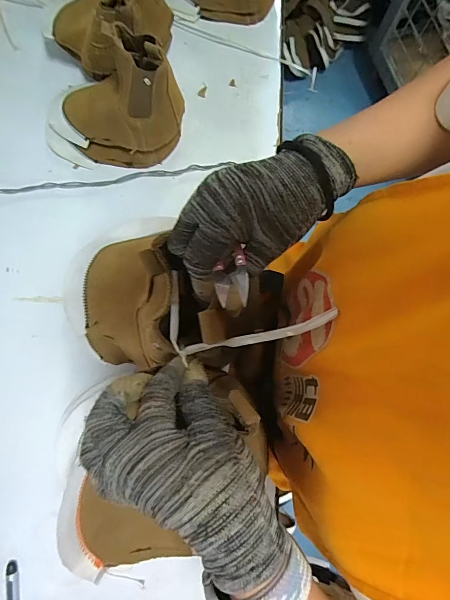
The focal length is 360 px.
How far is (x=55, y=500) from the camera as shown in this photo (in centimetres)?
57.5

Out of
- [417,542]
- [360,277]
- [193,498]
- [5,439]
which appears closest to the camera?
[417,542]

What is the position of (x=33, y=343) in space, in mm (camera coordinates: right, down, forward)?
(-325, 73, 606)

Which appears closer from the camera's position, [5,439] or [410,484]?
[410,484]

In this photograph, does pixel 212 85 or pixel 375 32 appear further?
pixel 375 32

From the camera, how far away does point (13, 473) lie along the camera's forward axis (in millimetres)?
580

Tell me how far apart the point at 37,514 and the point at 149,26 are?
84.2 centimetres

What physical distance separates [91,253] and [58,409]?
1.002 ft

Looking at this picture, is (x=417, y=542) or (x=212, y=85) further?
(x=212, y=85)

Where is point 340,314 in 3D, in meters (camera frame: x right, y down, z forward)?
(0.079, 0.010, 0.243)

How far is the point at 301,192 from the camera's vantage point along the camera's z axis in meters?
0.249

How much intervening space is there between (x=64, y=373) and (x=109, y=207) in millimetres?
306

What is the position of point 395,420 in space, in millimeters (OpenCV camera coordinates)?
(94, 66, 197)

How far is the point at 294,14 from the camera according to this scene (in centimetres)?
163.6

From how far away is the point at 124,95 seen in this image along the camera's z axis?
22.46 inches

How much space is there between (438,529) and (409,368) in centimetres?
7.5

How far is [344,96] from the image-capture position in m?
1.608

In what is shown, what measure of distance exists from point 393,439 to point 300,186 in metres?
0.169

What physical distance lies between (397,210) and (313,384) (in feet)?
0.443

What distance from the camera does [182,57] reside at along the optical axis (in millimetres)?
704

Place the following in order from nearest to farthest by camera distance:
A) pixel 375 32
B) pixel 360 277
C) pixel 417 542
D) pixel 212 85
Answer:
1. pixel 417 542
2. pixel 360 277
3. pixel 212 85
4. pixel 375 32

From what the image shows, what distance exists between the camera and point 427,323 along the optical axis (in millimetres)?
190

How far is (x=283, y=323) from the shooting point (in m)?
0.315
